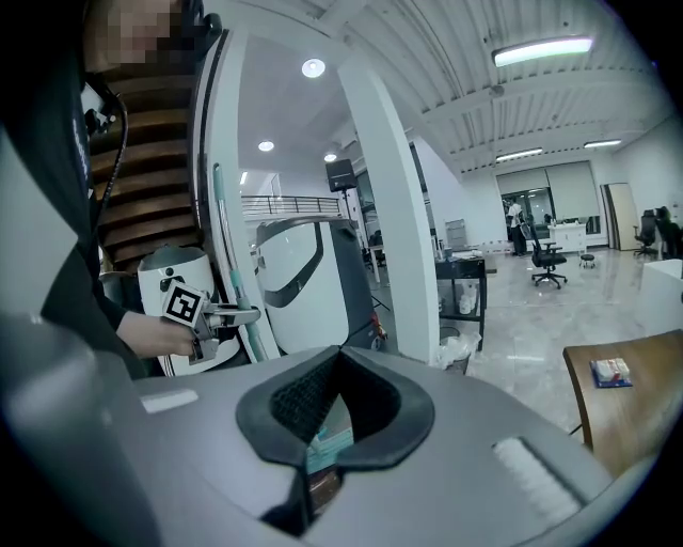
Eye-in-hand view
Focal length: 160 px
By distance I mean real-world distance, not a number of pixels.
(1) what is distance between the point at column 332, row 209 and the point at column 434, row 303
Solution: The point at column 434, row 303 lies at a distance from the point at column 332, row 209 of about 733.3 cm.
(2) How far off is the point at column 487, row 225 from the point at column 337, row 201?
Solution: Measured in 3D, the distance from the point at column 337, row 201 to the point at column 487, row 225 is 634.5 cm.
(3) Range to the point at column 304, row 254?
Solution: In this image, the depth of the point at column 304, row 254 is roughly 88.4 cm.
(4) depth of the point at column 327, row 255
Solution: In this image, the depth of the point at column 327, row 255 is roughly 95.6 cm.
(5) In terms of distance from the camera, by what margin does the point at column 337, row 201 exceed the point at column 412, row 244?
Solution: Relative to the point at column 412, row 244, the point at column 337, row 201 is further back by 678.7 cm.
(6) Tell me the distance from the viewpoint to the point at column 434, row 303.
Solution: The camera's distance to the point at column 434, row 303 comes out to 94.6 cm.
